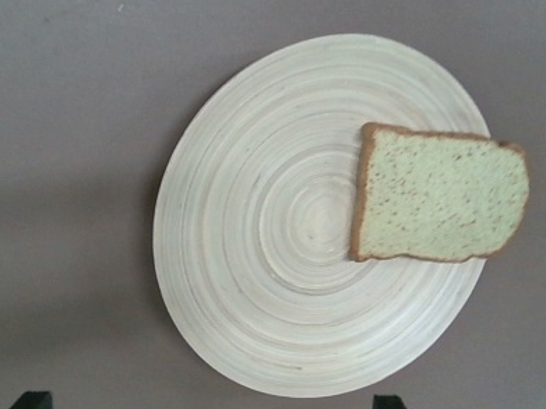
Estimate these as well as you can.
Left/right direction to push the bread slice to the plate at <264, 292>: left.
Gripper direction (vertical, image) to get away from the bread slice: down.
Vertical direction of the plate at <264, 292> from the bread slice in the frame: down
